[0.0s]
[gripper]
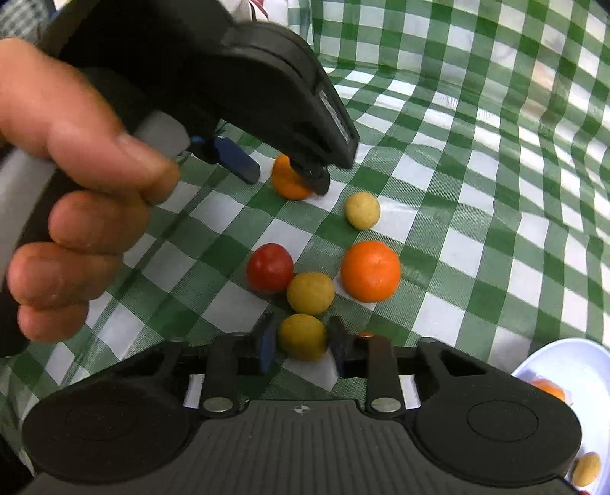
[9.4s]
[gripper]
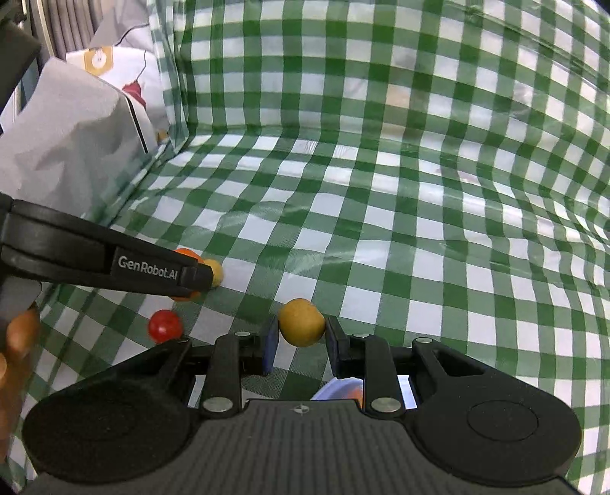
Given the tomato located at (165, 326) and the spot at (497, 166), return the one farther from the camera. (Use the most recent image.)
The spot at (497, 166) is deeper.
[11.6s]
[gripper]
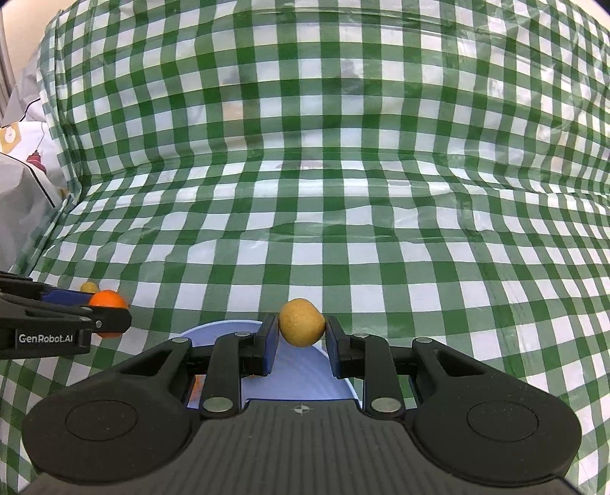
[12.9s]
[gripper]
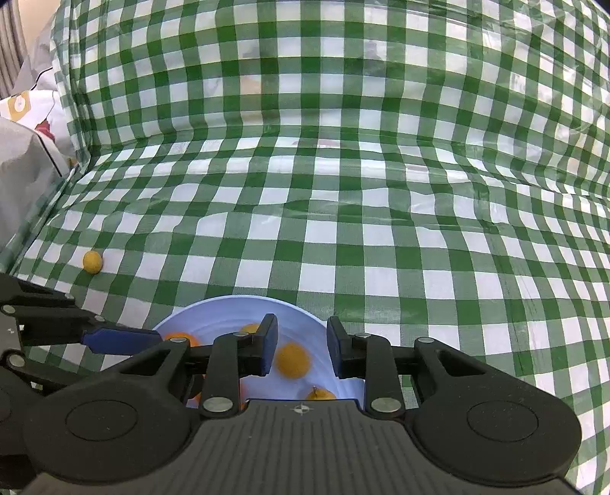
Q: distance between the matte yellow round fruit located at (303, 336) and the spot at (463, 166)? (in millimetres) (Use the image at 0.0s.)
They're about 214 mm apart.
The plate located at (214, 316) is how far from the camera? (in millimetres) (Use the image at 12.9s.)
221 mm from the camera.
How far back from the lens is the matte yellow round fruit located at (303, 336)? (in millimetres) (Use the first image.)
About 127 mm.
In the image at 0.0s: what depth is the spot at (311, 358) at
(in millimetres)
Roughly 132 mm.
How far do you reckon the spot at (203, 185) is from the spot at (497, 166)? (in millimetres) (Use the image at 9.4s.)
Somewhere around 418 mm.
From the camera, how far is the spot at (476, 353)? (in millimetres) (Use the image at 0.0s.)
145 mm or so.
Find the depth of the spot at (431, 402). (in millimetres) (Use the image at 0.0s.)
Approximately 53 mm.
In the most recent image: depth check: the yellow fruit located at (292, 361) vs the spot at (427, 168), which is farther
the spot at (427, 168)
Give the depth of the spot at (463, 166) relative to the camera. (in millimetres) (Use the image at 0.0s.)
It's about 224 mm away.
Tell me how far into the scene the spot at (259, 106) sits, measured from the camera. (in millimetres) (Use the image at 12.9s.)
It's 380 mm away.
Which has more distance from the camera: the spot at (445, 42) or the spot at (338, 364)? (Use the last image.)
The farther one is the spot at (445, 42).
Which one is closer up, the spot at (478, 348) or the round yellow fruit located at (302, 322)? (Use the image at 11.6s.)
The round yellow fruit located at (302, 322) is closer to the camera.
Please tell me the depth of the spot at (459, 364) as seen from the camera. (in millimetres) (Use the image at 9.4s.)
About 71 mm.
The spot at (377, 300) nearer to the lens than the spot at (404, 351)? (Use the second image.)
No.
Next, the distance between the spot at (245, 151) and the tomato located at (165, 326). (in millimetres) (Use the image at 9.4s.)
276 mm or so.
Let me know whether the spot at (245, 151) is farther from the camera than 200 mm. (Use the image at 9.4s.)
Yes.
